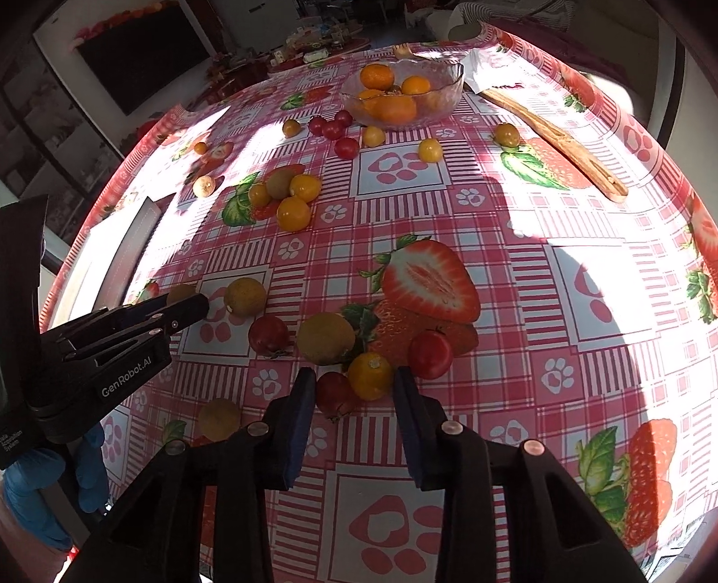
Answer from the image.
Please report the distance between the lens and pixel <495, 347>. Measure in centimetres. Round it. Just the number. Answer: 13
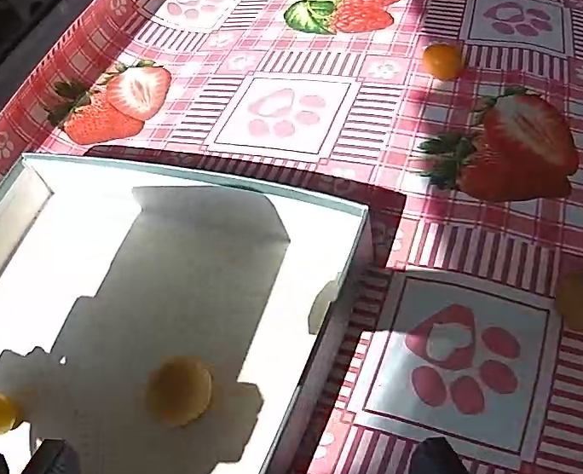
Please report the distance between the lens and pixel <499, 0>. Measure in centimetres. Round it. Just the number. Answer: 33
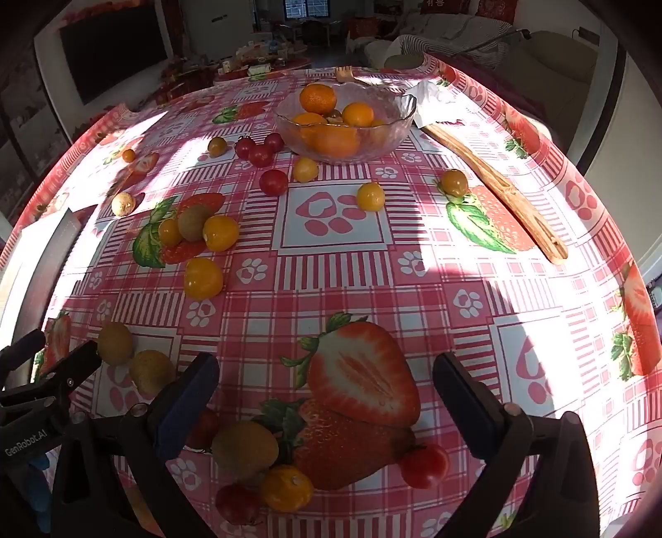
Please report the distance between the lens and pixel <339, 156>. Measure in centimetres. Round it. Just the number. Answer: 18
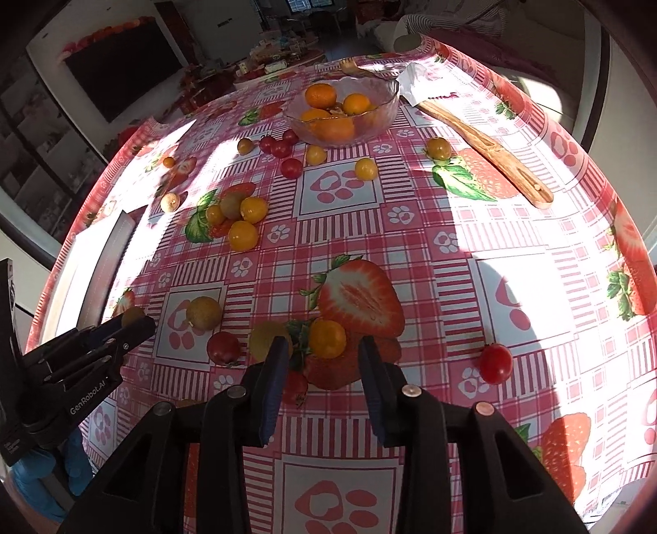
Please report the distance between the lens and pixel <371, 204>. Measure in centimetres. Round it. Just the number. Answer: 19
